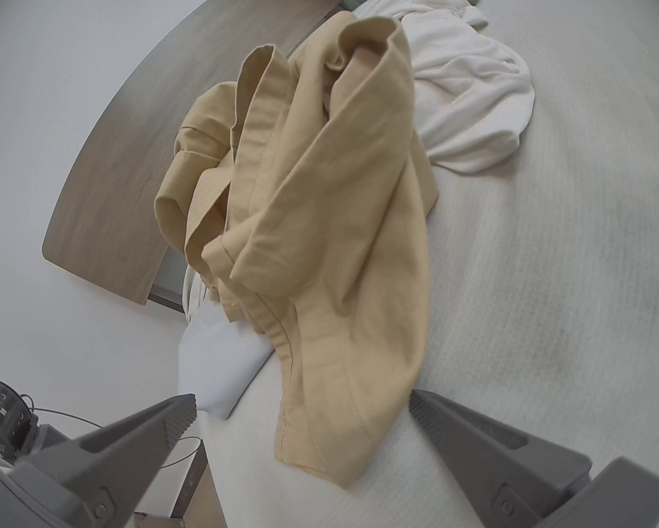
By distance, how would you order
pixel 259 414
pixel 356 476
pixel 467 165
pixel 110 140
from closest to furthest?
1. pixel 356 476
2. pixel 467 165
3. pixel 259 414
4. pixel 110 140

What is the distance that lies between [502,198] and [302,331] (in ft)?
0.399

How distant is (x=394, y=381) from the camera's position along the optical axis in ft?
0.245

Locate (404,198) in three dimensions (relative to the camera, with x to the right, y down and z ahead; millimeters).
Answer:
(30, -26, 89)

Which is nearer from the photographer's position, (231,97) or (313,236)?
(313,236)

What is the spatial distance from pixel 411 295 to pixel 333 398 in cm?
5.0

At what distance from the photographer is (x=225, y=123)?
190 millimetres

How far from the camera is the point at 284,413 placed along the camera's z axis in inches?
4.79

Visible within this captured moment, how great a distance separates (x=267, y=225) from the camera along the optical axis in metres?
0.099

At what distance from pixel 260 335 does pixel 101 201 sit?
0.712m

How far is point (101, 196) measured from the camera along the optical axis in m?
0.459

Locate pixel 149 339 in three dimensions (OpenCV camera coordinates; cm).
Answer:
(-63.8, 26.3, 64.1)

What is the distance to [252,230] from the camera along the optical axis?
0.110m

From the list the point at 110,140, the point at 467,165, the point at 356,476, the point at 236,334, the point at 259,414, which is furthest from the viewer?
the point at 110,140

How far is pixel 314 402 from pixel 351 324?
43 millimetres

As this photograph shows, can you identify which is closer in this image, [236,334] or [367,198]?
[367,198]

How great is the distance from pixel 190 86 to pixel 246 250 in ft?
2.623

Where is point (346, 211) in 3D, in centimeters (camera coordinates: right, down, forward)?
(0.7, -2.2, 9.7)

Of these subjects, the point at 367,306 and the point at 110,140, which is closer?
the point at 367,306

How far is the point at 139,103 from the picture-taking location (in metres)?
0.468

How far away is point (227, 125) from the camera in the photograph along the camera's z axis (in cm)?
19.3

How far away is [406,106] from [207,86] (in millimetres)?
811

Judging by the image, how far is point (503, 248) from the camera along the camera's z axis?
0.083 m
